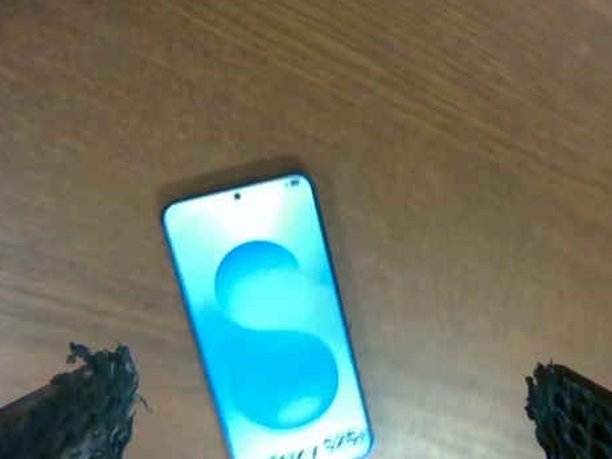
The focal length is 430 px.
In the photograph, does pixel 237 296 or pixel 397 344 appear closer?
pixel 237 296

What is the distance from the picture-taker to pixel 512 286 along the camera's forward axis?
9.79 inches

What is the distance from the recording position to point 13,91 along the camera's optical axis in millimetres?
213

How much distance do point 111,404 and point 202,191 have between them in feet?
0.465

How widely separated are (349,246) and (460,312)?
7.9 cm

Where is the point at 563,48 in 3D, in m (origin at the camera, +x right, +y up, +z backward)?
(0.153, 0.107, -0.241)

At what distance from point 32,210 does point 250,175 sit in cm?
10.6

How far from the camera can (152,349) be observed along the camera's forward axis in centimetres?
22.9

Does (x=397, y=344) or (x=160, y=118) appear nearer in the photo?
(x=160, y=118)

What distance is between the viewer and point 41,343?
8.78 inches

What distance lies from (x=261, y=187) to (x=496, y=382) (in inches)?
7.21

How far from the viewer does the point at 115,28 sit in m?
0.215

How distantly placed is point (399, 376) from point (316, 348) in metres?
0.056

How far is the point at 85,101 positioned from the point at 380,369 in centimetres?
20.8

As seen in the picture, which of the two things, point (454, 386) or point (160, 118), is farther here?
point (454, 386)

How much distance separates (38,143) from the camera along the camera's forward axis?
0.216 m

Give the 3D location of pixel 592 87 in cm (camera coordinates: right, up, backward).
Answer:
(17.4, 8.6, -24.5)

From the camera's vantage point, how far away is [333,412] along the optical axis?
0.231 m

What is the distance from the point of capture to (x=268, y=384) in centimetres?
22.6

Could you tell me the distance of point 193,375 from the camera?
9.13 inches

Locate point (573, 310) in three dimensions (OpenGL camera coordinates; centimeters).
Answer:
(16.7, -5.1, -25.4)
